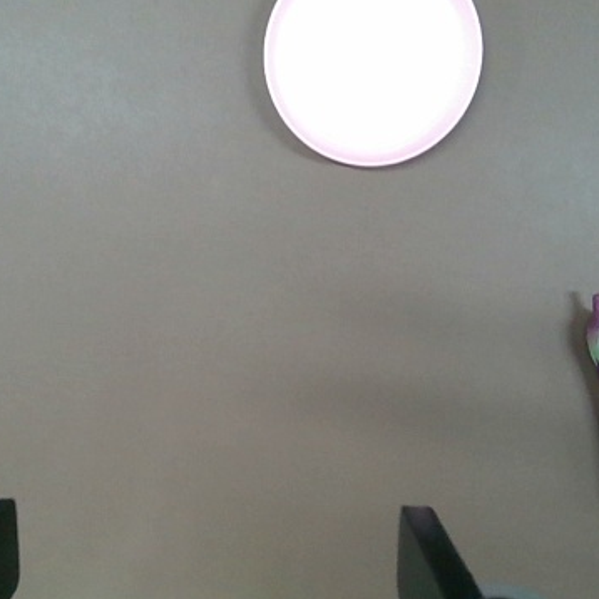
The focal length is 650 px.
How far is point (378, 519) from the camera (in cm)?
69.8
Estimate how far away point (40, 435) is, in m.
0.690
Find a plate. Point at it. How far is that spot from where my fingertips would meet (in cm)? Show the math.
Where the fingertips would meet: at (209, 543), depth ≈ 16.4 cm
Plate: at (372, 47), depth ≈ 61.2 cm
Ahead = object depth - fingertip depth = 61.2 - 16.4 = 44.8 cm
Right of the fingertips ≈ 12.6 cm
Down from the fingertips ≈ -30.0 cm
Total distance = √(ahead² + right² + down²) = √(44.8² + 12.6² + (-30.0)²) = 55.4 cm
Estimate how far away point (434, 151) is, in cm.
63.2
